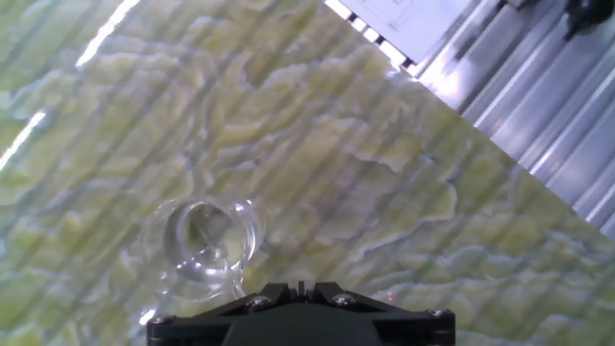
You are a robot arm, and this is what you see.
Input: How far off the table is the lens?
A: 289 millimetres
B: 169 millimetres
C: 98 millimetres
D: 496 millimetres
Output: D
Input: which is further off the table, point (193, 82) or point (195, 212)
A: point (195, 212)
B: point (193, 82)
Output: A
